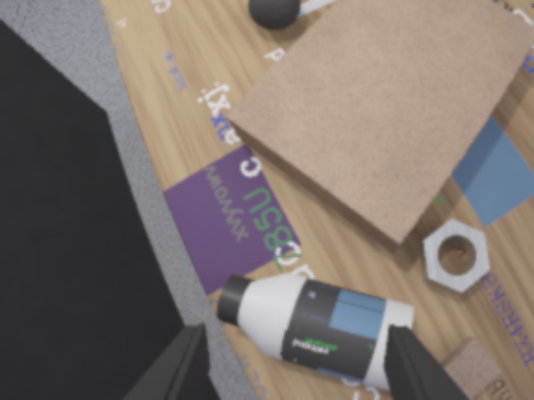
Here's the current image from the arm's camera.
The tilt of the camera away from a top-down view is 21°.
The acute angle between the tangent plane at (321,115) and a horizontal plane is 0°.
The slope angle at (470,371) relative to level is 0°.
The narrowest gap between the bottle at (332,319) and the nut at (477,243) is 0.8 inches.
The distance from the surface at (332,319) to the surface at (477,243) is 3.9 inches.
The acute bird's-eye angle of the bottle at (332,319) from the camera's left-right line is 18°.
